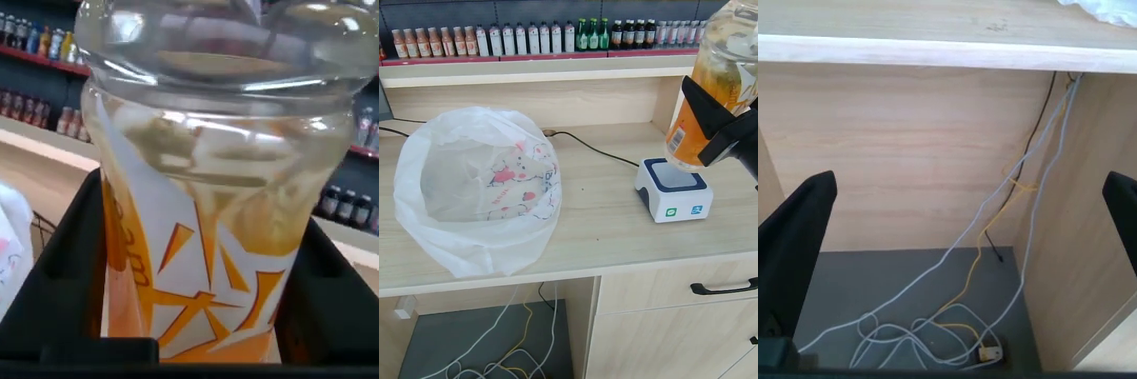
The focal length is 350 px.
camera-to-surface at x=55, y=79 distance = 1.72 metres
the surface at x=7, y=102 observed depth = 1.58 metres
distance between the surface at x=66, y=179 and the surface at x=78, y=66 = 1.22 metres
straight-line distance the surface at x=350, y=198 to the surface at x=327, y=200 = 0.10 metres
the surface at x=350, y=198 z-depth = 1.59 metres
